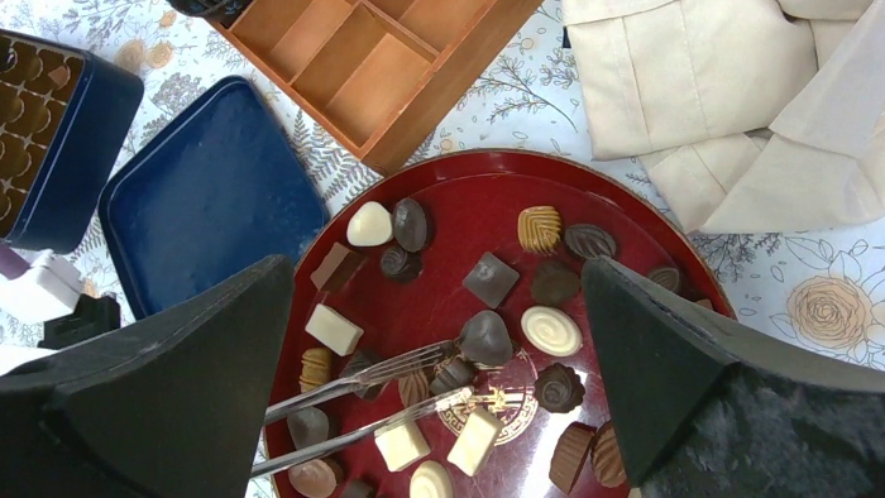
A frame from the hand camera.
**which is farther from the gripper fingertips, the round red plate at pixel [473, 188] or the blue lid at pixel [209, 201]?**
the blue lid

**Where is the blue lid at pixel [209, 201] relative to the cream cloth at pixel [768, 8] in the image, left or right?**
left

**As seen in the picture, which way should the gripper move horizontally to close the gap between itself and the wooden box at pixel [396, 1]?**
left

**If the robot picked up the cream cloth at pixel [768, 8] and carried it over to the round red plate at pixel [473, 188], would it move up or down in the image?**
down

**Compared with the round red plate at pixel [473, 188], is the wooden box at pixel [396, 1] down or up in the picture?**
up

